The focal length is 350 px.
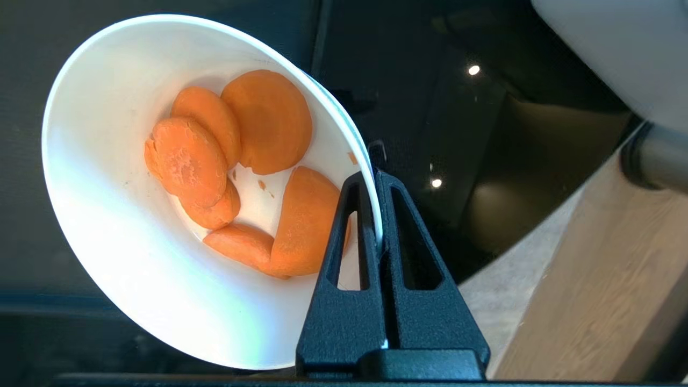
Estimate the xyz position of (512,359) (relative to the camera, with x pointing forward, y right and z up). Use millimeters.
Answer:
(987, 483, -476)

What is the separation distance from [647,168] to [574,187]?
2.332 ft

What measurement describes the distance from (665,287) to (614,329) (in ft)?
0.566

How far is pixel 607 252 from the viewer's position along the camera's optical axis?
849mm

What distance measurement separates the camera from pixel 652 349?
1.035 metres

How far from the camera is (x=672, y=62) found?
163 mm

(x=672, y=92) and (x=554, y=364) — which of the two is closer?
(x=672, y=92)

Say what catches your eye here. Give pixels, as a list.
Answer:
- scraps (236, 162)

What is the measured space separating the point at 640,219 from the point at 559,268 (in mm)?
217

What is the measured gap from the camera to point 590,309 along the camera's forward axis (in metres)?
0.920

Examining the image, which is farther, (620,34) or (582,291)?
(582,291)

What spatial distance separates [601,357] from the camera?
1.008 meters

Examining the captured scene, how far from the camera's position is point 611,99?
0.245 meters

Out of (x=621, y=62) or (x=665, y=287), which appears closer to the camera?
(x=621, y=62)

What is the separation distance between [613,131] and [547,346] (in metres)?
0.992

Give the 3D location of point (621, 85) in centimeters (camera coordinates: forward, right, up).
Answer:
(20.8, 16.9, 6.7)

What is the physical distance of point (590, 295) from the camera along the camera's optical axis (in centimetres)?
90.0

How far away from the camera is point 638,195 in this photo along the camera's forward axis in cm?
79.1
